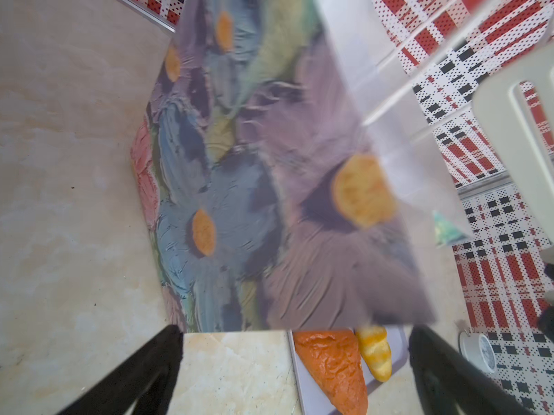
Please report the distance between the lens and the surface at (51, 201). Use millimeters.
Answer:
256 mm
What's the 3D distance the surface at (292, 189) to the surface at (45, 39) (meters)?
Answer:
0.39 m
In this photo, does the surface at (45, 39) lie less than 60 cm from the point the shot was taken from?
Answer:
yes
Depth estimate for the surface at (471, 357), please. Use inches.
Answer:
21 in
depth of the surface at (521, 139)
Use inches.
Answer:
4 in
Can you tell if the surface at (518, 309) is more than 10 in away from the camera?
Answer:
yes
